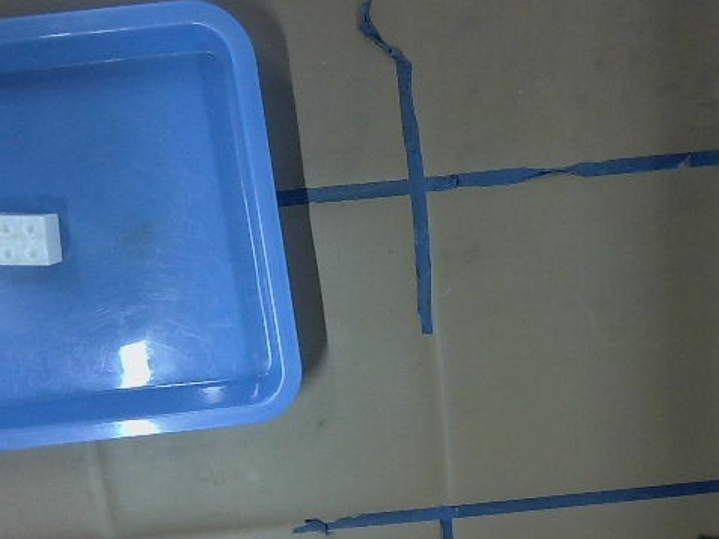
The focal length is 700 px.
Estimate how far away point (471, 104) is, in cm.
45.2
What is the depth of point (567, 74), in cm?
44.9
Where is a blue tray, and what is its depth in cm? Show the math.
Location: (115, 121)
Opposite edges: (78, 13), (122, 435)
Size in the image = √((122 - 78)² + (435 - 13)²) = 424 px
True size ≈ 26.2 cm
Distance from the camera = focal length × true size / size in the image = 700 × 26.2 / 424 = 43.3 cm
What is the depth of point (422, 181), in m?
0.46
